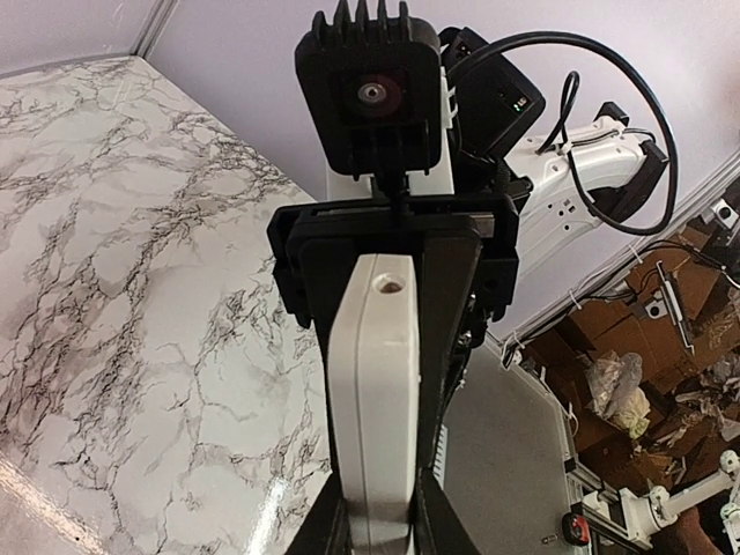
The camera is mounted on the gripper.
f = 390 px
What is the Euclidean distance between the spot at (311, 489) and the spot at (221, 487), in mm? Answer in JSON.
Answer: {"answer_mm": 92}
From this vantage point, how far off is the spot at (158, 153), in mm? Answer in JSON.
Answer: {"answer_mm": 475}
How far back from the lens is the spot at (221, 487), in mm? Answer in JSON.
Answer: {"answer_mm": 282}
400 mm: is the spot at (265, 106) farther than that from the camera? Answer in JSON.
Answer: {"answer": true}
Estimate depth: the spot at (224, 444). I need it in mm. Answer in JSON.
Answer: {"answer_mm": 310}
